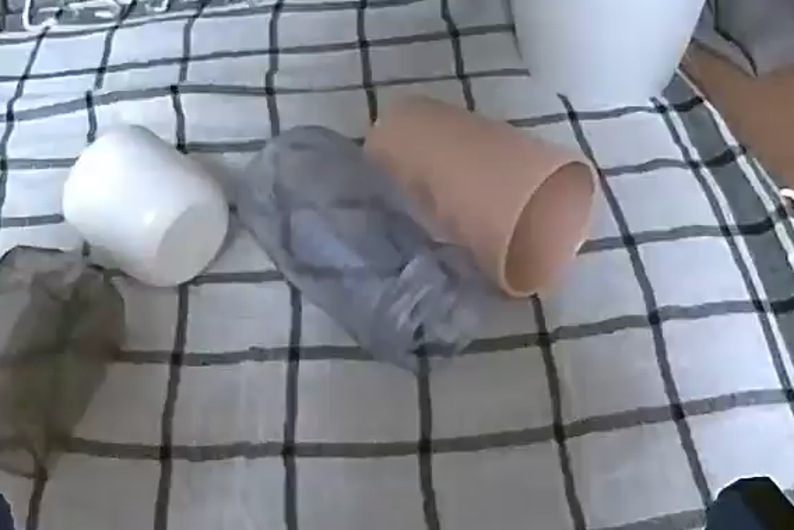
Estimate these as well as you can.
Q1. To line the paper cup seen at (487, 185) up vertically with the white cup seen at (146, 210) in the picture, must the paper cup seen at (487, 185) slide to the left?
A1. Yes.

Q2. In a horizontally mirrored copy of this shot, the paper cup seen at (487, 185) sits on which side of the white cup seen at (146, 210), right or left?
A2. Left.

